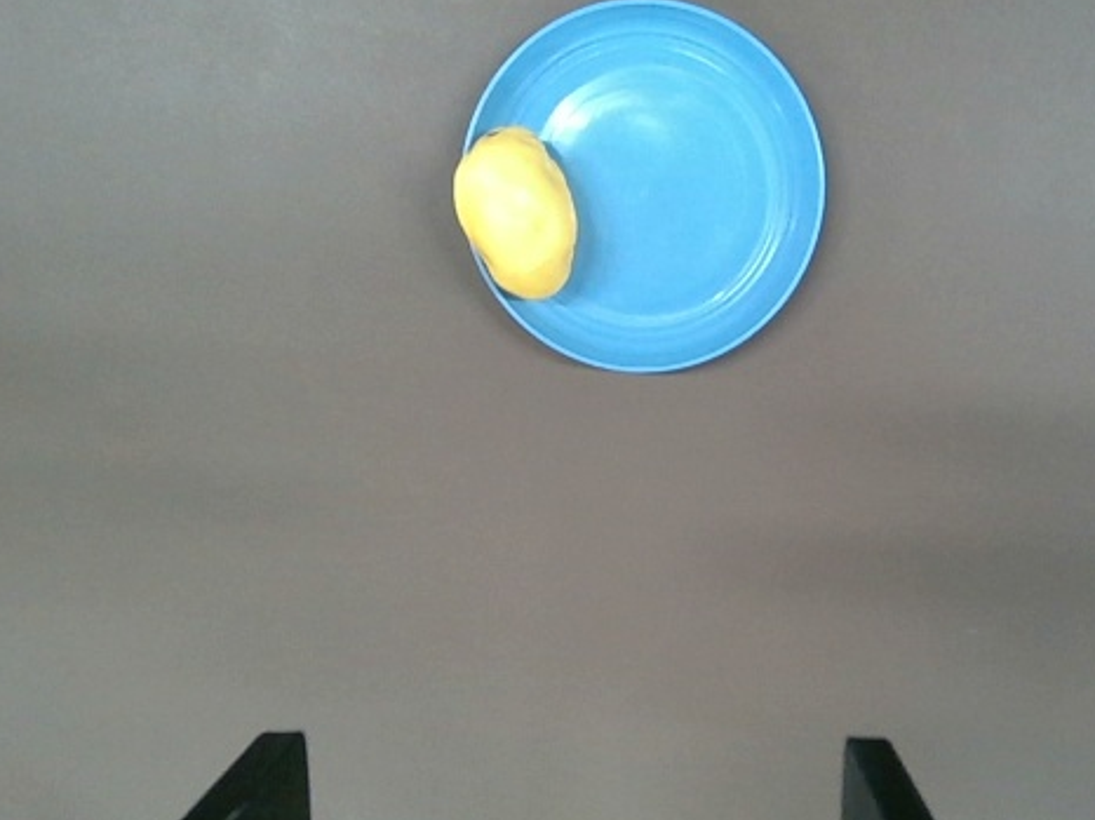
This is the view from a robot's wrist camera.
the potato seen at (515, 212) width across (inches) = 2
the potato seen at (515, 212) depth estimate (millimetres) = 461
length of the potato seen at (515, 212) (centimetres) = 9
